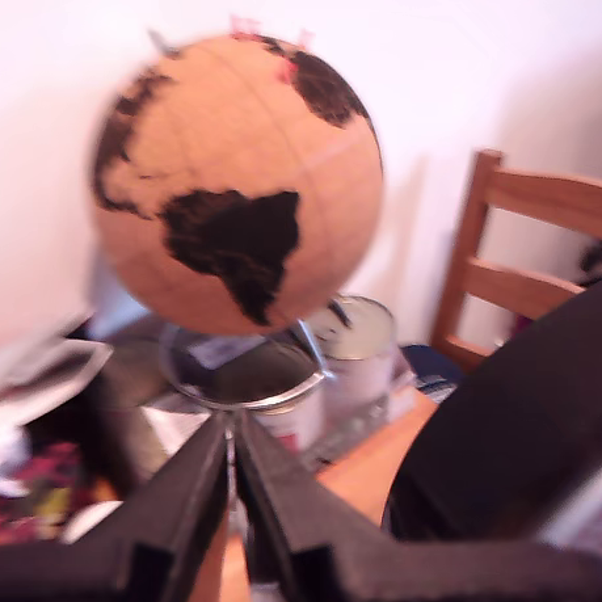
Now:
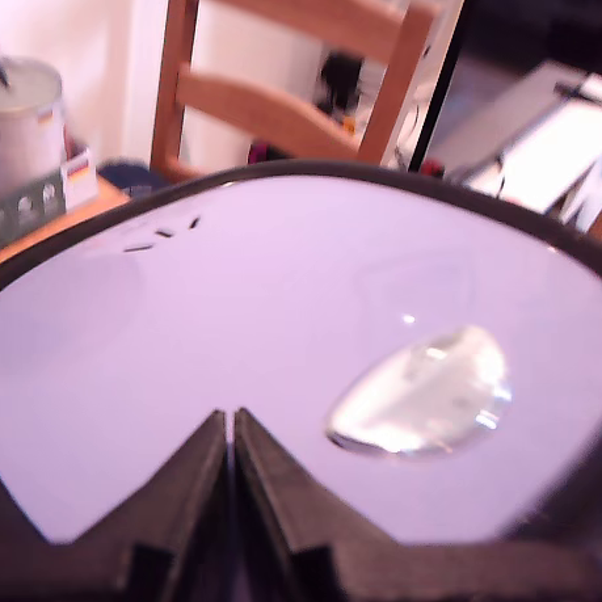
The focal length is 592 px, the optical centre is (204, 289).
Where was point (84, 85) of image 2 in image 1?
[371, 277]
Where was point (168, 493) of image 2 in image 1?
on the gripper
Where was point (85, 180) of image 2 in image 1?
[405, 395]
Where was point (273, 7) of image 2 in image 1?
[579, 214]
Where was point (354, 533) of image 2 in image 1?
on the gripper
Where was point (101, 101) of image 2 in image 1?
[384, 287]
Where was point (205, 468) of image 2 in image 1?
on the gripper
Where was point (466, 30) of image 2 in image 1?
out of view
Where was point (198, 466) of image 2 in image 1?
on the gripper
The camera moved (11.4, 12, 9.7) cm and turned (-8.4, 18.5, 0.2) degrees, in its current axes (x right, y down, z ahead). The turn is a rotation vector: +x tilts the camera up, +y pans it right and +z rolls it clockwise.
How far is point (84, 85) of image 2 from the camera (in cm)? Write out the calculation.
Match in image 1: (371, 277)
Lens distortion: small
With the camera's turn undone = (371, 277) rotated by (8.4, -18.5, -0.2) degrees = (176, 190)
Disparity in y = 190 − 85 = 105 px
Pixels from centre = 190 − 289 = -99 px
Depth = (focal length × move down − pixels from centre × move ahead) ÷ disparity = (592 × 12 − (-99) × 9.7) ÷ 105 = (7104 − (-960.3)) ÷ 105 = 8064.3 ÷ 105 = 76.8 cm
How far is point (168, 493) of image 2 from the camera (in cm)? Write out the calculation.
Match in image 1: it moves with the camera, so can't triangulate
Depth ≈ 9.3 cm
